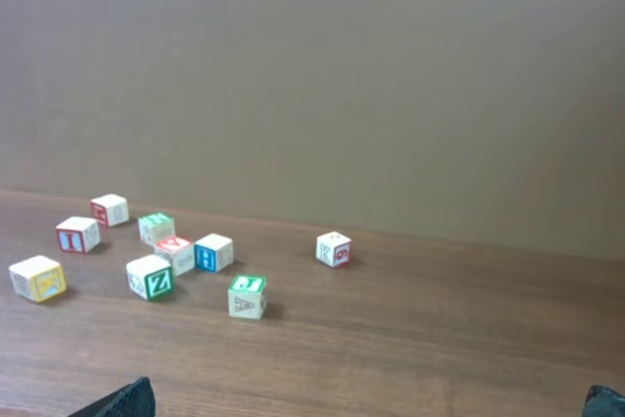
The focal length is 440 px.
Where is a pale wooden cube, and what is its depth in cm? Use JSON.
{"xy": [37, 278], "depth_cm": 40.4}
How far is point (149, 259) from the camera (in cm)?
44.3
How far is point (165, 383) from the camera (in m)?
0.339
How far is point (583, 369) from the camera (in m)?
0.408
